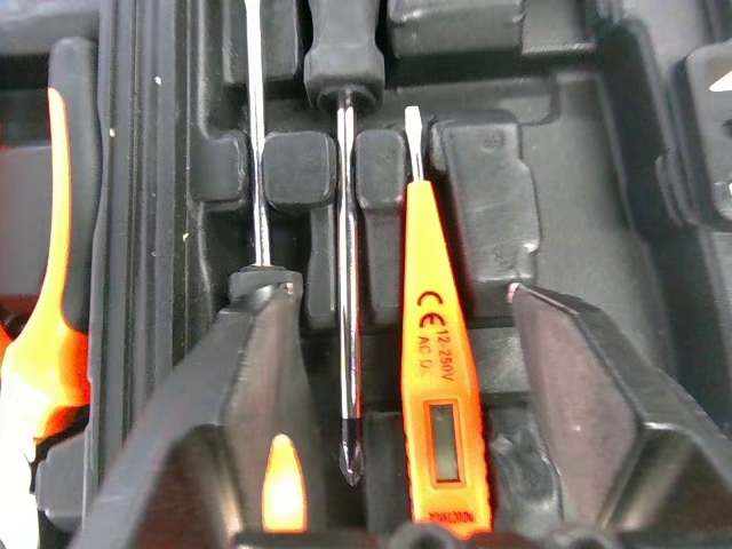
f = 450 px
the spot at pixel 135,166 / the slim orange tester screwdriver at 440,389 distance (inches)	3.6
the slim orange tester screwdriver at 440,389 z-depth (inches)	4.0
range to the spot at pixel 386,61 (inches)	4.8
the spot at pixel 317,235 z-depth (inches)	4.5
